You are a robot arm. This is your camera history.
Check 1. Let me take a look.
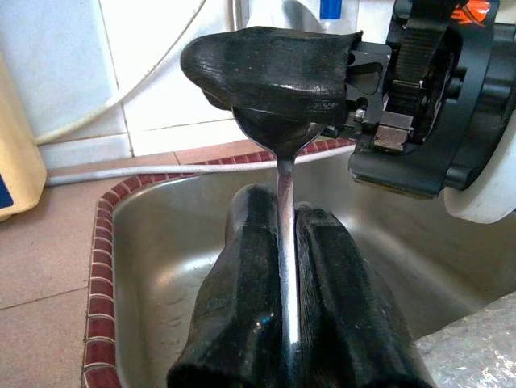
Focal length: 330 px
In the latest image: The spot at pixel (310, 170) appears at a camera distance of 49.1 cm.
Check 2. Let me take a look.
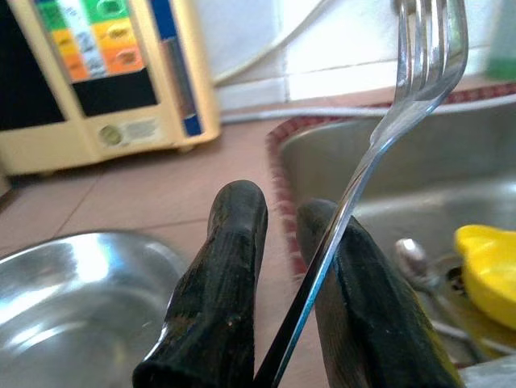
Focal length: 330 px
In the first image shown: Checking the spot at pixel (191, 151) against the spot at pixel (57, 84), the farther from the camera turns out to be the spot at pixel (191, 151).
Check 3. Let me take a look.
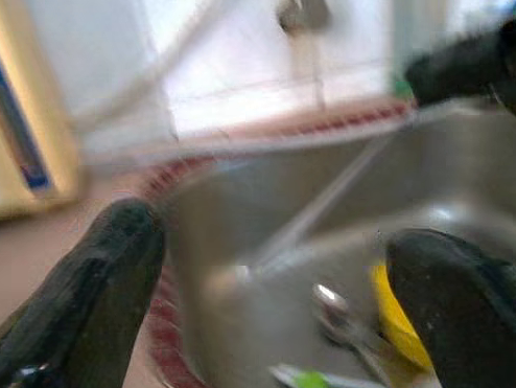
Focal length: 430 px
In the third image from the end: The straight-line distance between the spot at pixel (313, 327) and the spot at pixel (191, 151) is 44.9 cm.
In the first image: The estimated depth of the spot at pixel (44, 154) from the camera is 42.0 cm.
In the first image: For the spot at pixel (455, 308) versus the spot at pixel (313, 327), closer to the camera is the spot at pixel (313, 327).
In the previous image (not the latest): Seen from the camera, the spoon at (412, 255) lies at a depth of 37.5 cm.
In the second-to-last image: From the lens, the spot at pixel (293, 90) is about 46.3 cm away.
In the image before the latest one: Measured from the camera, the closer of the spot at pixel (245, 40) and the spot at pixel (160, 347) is the spot at pixel (160, 347).
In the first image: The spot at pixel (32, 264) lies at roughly 26.0 cm from the camera.
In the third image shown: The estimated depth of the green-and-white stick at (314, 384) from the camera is 34.0 cm.
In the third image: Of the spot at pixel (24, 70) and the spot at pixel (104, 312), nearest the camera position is the spot at pixel (104, 312).
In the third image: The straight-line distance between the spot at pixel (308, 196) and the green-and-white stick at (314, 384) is 20.7 cm.
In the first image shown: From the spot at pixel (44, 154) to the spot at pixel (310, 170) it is 36.7 cm.
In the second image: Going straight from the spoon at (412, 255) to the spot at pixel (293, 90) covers 27.0 cm.
